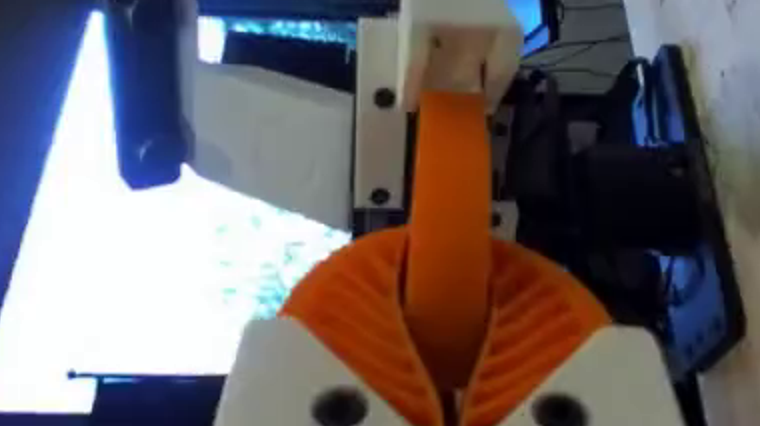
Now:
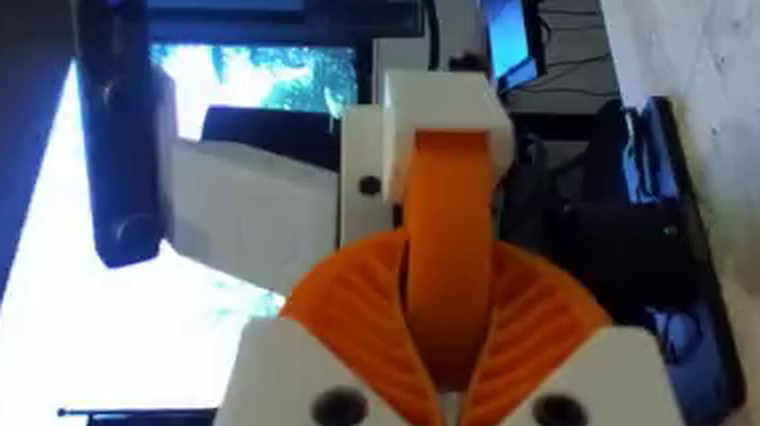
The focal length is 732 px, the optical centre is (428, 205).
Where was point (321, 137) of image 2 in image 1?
[338, 66]
